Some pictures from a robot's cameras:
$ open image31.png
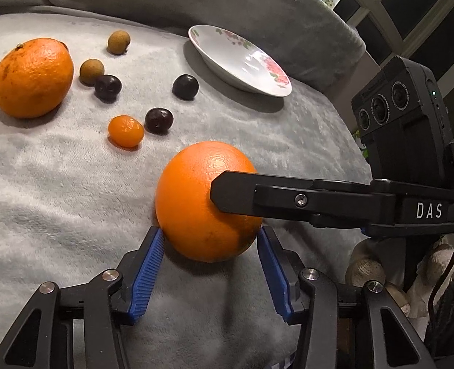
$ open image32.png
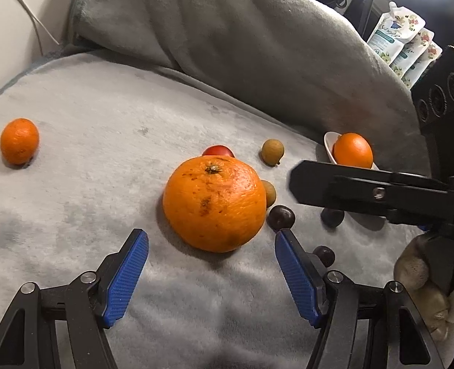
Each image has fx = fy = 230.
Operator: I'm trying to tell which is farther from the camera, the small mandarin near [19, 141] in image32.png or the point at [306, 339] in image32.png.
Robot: The point at [306, 339] in image32.png is the more distant one.
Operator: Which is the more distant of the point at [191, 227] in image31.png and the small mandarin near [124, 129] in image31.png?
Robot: The small mandarin near [124, 129] in image31.png is more distant.
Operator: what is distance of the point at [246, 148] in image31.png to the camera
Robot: I'd say 0.229 meters.
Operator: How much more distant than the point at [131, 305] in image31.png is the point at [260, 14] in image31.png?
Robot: About 0.246 meters.
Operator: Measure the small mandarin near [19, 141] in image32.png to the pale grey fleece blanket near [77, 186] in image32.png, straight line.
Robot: I'd say 0.060 meters.
